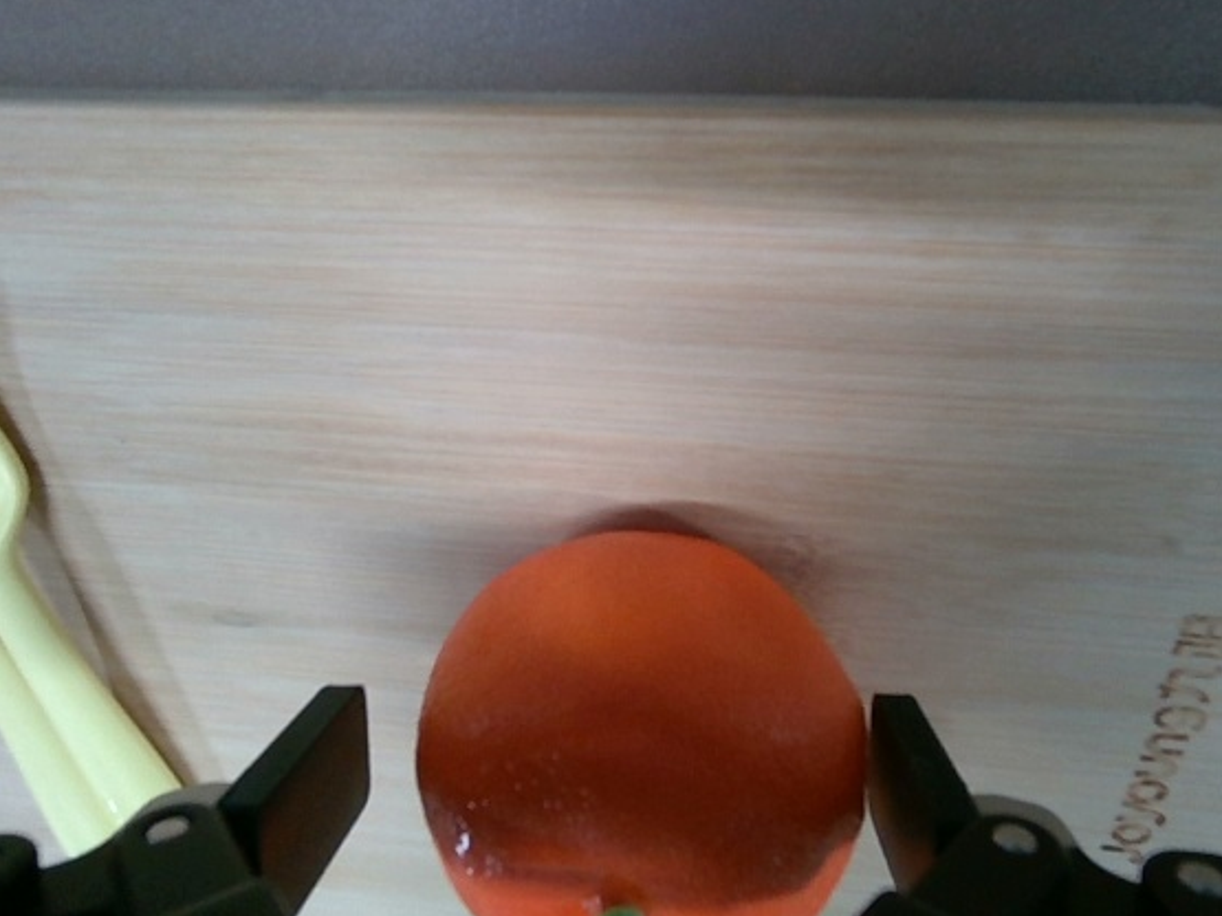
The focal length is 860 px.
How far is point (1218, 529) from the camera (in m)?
0.144
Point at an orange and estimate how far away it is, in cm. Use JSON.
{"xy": [646, 738], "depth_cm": 12.0}
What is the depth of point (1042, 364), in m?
0.135
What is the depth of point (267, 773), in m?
0.119
